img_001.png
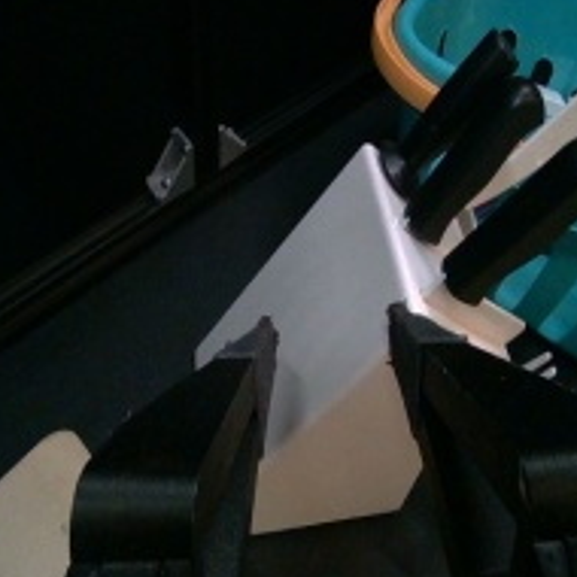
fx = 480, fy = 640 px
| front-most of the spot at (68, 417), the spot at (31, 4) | the spot at (31, 4) |
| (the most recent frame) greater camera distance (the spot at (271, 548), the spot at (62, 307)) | the spot at (62, 307) |
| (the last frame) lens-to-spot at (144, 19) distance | 0.233 metres |
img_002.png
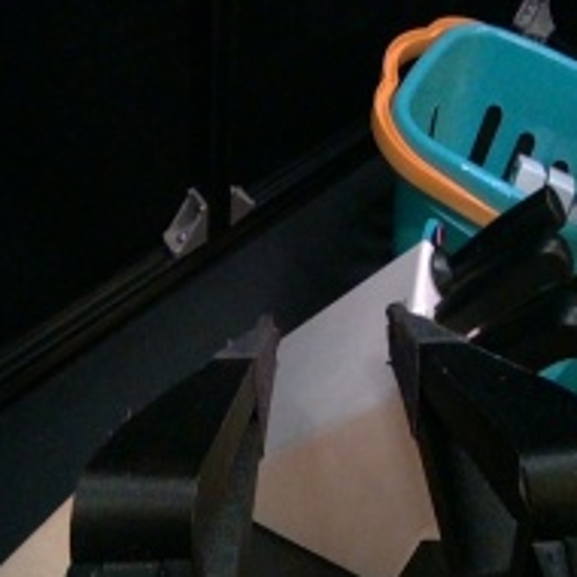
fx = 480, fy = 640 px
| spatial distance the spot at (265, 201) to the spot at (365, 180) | 0.099 metres |
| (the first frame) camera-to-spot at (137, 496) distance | 0.073 metres |
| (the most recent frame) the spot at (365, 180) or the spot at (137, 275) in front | the spot at (137, 275) |
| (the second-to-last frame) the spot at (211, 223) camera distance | 0.305 metres |
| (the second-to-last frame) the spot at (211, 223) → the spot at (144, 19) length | 0.102 metres |
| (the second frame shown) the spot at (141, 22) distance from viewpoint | 0.230 metres |
